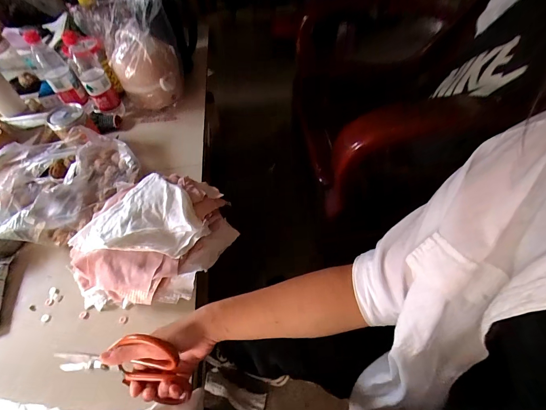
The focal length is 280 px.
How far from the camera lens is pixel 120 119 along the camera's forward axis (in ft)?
2.507

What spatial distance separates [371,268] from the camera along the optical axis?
1.202 ft

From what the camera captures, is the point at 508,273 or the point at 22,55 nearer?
the point at 508,273

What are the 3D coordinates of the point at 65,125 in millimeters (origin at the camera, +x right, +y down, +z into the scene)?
(-467, -180, 625)

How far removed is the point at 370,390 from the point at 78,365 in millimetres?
409

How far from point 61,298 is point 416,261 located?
1.884 ft

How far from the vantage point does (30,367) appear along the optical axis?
1.483ft

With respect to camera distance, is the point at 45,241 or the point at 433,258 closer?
the point at 433,258

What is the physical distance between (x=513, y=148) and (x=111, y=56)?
2.781 feet

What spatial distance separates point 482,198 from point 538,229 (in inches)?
1.79

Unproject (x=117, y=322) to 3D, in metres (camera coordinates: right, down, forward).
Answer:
(-0.263, 0.197, 0.480)

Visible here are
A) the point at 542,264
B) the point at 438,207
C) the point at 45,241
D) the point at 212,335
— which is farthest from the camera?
the point at 45,241

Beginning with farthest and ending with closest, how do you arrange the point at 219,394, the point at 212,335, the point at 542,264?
the point at 219,394 > the point at 212,335 > the point at 542,264

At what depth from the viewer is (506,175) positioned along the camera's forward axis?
0.248 meters

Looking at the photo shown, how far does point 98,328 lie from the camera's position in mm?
477

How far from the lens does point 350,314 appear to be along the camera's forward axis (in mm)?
379

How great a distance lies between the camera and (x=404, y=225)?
35.3 centimetres

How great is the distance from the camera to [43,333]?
47.4 centimetres

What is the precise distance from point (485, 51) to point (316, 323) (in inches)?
30.45

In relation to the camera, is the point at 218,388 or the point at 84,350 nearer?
the point at 84,350

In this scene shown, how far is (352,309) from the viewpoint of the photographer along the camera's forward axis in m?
0.378

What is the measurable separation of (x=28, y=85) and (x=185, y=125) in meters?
0.534

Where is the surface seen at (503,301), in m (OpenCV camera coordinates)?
(0.197, 0.083, 0.246)
